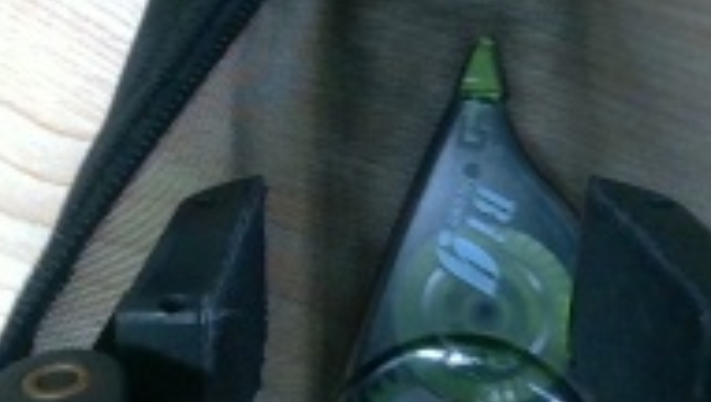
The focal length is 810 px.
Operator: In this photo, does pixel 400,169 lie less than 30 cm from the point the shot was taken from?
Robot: yes
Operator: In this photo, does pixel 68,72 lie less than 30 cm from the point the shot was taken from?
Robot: yes
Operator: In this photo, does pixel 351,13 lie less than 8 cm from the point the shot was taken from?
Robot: no
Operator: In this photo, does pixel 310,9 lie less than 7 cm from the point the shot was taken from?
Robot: no
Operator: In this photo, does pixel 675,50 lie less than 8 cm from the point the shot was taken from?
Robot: no
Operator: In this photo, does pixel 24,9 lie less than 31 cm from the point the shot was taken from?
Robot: yes
